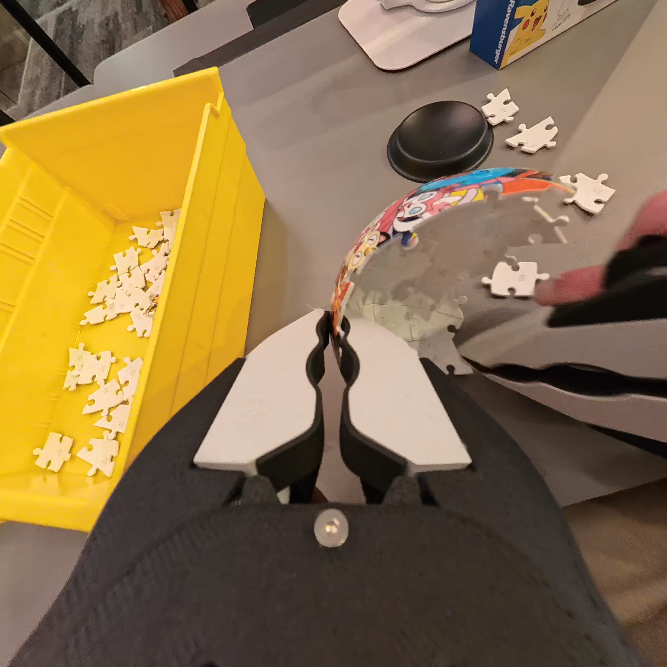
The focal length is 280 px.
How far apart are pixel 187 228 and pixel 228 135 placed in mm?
101

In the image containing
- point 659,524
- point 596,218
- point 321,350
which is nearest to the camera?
point 321,350

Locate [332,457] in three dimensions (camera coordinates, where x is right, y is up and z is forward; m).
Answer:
(-0.001, -0.084, 0.191)

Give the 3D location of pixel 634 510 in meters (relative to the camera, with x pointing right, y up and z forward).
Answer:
(0.170, -0.100, 0.158)

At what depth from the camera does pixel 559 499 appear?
0.514ft

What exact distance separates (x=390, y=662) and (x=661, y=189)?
1.024ft

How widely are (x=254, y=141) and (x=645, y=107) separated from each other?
35.1cm

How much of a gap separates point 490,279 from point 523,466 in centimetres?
17.2

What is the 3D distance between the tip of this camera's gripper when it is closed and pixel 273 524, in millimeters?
104

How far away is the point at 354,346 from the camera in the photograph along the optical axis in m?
0.10

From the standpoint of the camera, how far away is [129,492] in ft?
0.19

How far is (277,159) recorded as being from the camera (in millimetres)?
298

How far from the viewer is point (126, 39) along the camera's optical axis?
2.01m

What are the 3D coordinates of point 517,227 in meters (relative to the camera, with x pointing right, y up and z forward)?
(0.079, 0.046, 0.120)

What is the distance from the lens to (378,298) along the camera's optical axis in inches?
6.11

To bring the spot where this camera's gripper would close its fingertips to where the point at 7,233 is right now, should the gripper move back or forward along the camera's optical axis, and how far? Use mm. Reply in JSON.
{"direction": "forward", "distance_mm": 90}

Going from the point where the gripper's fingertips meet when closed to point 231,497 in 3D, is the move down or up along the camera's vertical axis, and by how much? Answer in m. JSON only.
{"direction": "down", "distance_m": 0.044}

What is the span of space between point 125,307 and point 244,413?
266mm

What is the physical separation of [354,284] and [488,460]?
0.07m

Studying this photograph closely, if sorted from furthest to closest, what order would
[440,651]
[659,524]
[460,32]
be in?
1. [460,32]
2. [659,524]
3. [440,651]

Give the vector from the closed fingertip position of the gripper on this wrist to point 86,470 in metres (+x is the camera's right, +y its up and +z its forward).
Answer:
(-0.198, -0.120, 0.081)

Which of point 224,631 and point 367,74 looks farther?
point 367,74

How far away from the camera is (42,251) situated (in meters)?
0.25

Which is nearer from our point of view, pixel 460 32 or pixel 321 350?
pixel 321 350

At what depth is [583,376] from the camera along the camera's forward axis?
0.13m

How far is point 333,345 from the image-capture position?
12.8cm

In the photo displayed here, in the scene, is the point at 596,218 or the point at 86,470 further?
the point at 86,470
